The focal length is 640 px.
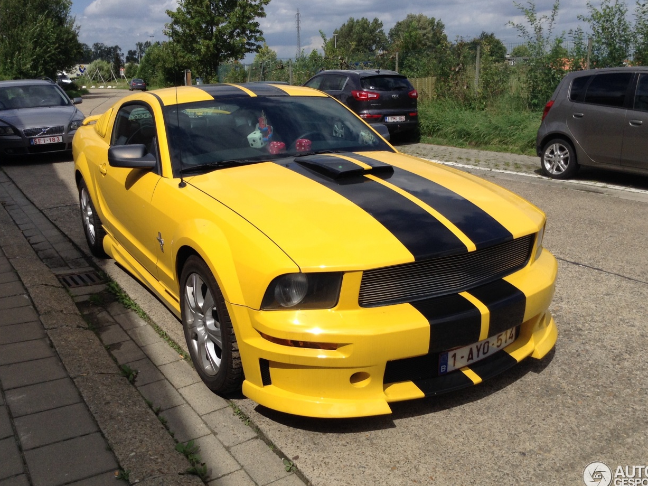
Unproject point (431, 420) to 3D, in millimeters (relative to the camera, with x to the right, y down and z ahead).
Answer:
(534, 878, 3154)

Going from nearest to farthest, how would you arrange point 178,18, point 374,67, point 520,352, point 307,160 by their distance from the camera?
point 520,352 < point 307,160 < point 374,67 < point 178,18

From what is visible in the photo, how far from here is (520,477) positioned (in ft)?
8.91

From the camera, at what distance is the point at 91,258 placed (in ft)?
20.0

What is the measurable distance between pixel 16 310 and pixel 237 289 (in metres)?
2.32

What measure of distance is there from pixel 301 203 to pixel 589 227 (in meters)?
4.53

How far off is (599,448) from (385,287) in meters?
1.22

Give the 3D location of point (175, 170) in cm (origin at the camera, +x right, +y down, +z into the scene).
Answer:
(-93, -45, 397)

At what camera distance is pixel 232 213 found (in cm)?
326

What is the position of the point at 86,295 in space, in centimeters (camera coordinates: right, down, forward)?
(-188, 41, 505)

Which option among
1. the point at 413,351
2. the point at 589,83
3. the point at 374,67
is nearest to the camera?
the point at 413,351

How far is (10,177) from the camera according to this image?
11.0 meters

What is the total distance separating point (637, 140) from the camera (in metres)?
8.62

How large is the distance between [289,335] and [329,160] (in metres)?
1.46

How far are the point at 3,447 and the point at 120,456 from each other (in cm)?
55

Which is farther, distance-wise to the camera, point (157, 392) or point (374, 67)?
point (374, 67)

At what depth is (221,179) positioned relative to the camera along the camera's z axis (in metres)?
3.74

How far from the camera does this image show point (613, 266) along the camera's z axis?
5.45 metres

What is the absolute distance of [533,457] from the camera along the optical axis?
2852mm

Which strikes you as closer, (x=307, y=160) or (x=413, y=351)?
(x=413, y=351)

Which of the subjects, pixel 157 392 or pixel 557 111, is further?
pixel 557 111

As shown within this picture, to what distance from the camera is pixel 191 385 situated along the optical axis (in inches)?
140

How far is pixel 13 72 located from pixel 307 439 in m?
42.7
